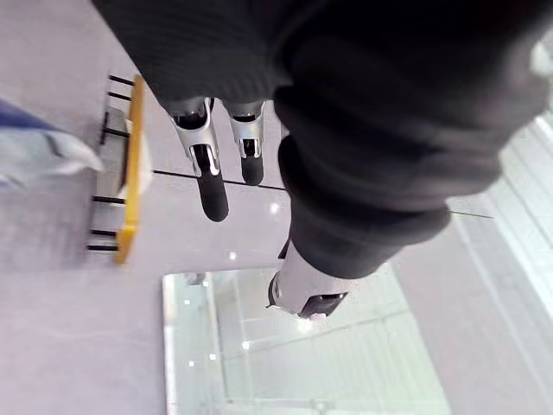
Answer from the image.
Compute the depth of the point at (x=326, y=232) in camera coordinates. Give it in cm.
The point at (x=326, y=232) sits about 10.6 centimeters away.
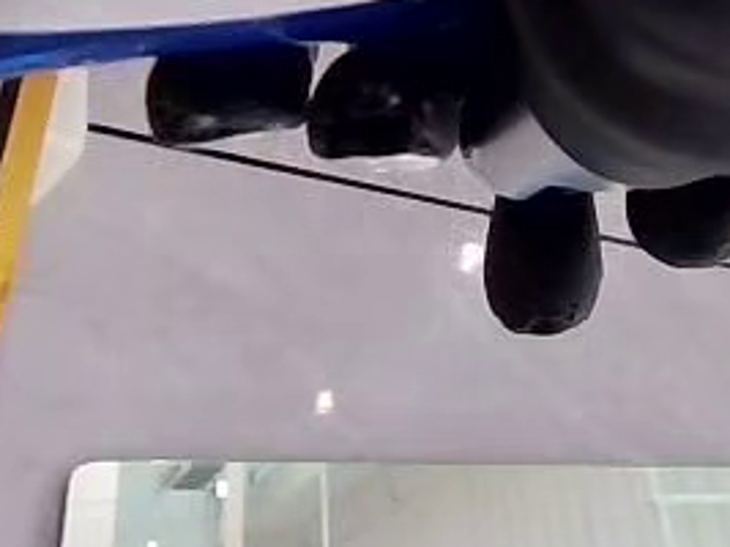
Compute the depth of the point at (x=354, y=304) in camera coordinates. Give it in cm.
The point at (x=354, y=304) sits about 55.7 centimeters away.
